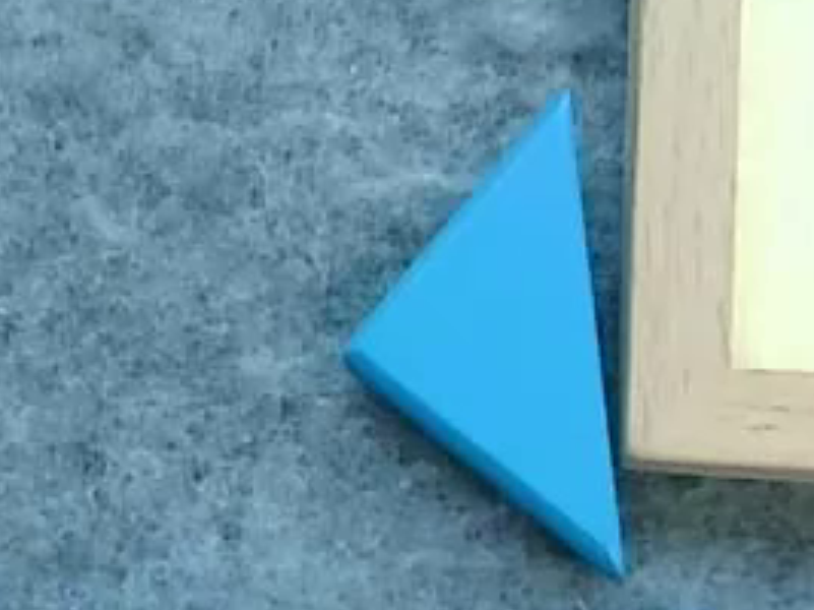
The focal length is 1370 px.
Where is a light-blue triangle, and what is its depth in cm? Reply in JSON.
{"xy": [480, 346], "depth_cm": 12.7}
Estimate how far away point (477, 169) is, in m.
0.139
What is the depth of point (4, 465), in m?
0.139
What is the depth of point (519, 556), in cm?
13.4
